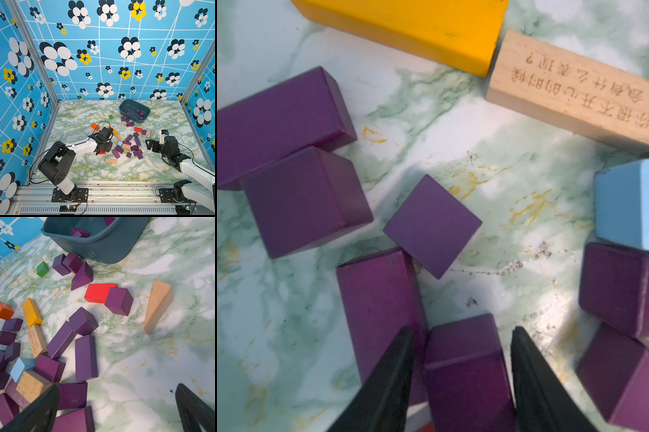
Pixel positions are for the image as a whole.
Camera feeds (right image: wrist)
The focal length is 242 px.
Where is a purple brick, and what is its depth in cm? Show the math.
Location: (465, 378)
Edge pixels: (425, 387), (506, 371)
Apparent span = √((506 − 425)² + (387 − 371)²) = 83 px
Physical span ≈ 2.8 cm
Depth = focal length × physical span / apparent span = 242 × 2.8 / 83 = 8.2 cm
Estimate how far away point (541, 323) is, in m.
0.11
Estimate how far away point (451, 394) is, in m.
0.08
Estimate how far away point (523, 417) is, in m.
0.08
